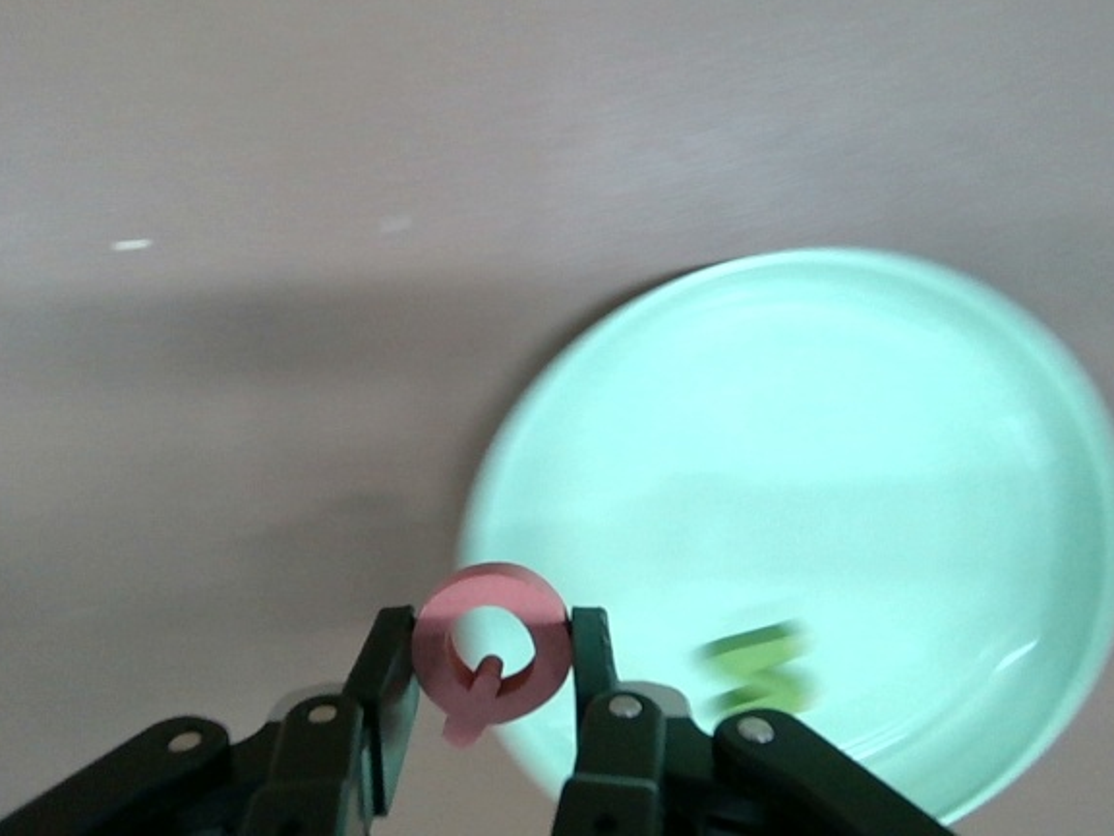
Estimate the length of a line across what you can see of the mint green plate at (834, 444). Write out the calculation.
Actual span ≈ 18.9 cm
Opposite edges: (577, 342), (1101, 664)
Span in the image = √((1101 - 577)² + (664 - 342)²) = 615 px
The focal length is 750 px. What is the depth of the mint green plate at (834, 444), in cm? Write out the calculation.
Distance from the camera = focal length × actual span / span in the image = 750 × 18.9 / 615 = 23.0 cm
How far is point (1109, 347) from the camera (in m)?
0.238
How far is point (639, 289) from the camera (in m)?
0.232
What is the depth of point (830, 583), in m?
0.244
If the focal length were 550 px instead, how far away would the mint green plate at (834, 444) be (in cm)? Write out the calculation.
Distance from the camera = focal length × actual span / span in the image = 550 × 18.9 / 615 = 16.9 cm
